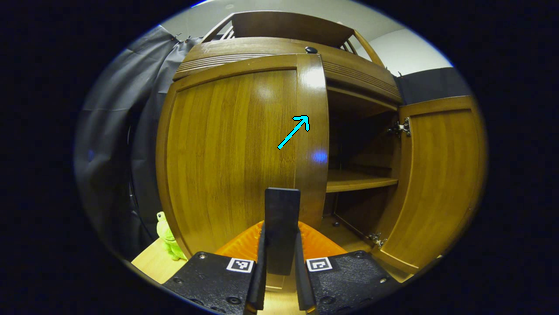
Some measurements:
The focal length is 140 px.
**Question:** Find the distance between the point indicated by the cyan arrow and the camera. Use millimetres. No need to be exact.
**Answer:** 126 mm.

